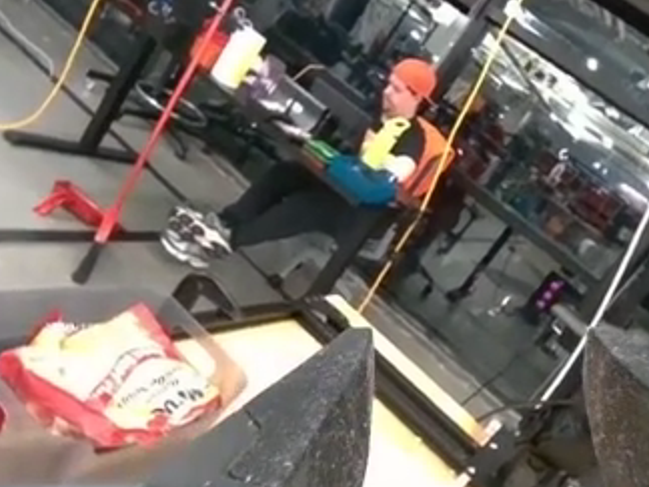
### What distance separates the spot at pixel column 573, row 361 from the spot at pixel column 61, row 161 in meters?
approx 2.46 m

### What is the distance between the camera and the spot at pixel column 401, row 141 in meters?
The depth is 2.75 m.

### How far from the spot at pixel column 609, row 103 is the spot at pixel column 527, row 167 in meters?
About 0.52 m.

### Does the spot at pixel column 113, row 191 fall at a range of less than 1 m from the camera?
Nope.

